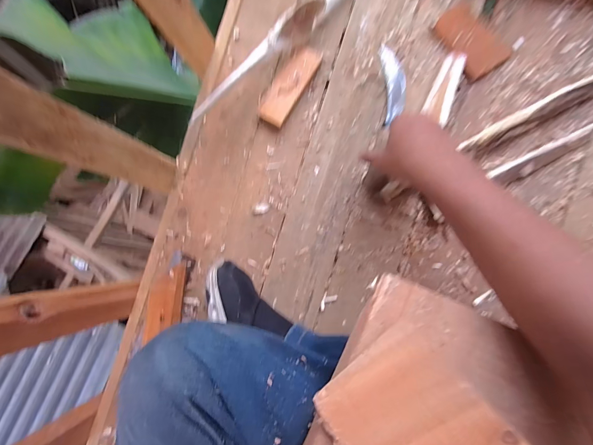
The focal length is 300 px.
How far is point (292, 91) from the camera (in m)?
0.440
